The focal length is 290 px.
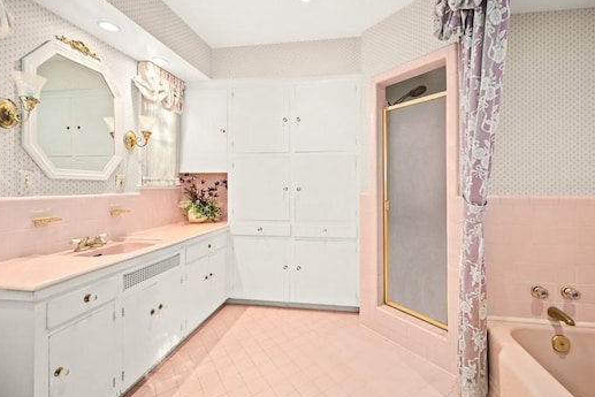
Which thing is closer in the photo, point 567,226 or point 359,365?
point 567,226

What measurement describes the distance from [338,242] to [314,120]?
3.97 feet

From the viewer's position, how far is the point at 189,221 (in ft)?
10.2

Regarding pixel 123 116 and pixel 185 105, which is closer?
pixel 123 116

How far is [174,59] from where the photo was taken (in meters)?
2.51

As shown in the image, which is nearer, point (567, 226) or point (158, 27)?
point (567, 226)

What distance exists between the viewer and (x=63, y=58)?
6.38ft

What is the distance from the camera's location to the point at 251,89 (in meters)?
2.91

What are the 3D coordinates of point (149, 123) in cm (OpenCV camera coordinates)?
(-126, -65, 255)

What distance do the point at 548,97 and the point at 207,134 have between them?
286 centimetres

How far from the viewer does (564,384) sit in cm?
151

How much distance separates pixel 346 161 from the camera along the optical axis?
8.80ft

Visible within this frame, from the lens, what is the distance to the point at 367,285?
2.52 metres

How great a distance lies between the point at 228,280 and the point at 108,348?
1394 millimetres

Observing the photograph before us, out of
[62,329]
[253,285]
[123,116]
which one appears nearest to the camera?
[62,329]

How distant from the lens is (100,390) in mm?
1581

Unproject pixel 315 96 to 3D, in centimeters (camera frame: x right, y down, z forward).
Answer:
(20, -101, 274)

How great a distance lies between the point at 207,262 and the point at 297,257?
83cm

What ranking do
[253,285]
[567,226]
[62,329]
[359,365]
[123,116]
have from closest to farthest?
[62,329]
[567,226]
[359,365]
[123,116]
[253,285]

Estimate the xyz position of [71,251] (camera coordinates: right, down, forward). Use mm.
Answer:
(-1410, 328, 1940)

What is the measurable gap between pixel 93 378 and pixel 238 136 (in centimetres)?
213

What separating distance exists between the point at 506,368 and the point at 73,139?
2890mm

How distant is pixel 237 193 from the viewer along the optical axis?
9.78 ft
